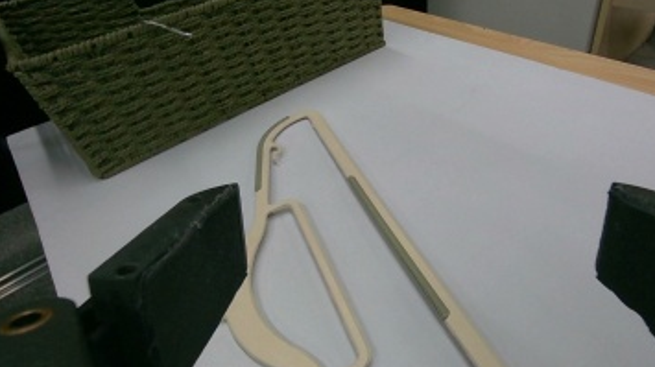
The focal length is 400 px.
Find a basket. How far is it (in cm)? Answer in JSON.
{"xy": [139, 69], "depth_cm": 36.4}
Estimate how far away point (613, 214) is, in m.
0.089
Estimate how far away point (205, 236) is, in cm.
7.7
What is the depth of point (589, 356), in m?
0.213
